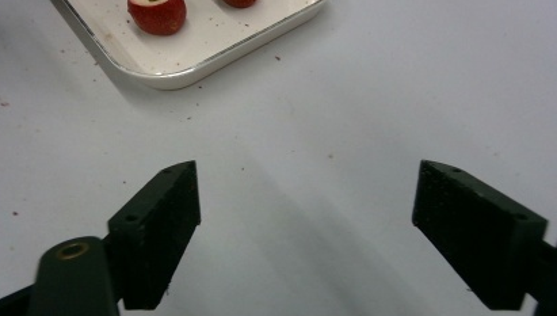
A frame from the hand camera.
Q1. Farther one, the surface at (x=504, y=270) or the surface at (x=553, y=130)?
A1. surface at (x=553, y=130)

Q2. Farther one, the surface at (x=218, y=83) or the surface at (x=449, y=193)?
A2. surface at (x=218, y=83)

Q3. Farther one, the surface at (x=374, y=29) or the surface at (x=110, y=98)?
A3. surface at (x=374, y=29)

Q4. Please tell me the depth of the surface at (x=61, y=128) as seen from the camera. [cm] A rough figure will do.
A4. 15

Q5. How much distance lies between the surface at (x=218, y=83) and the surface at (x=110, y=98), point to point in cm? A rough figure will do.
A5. 6

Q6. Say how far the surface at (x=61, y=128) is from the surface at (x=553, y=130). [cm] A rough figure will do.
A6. 28

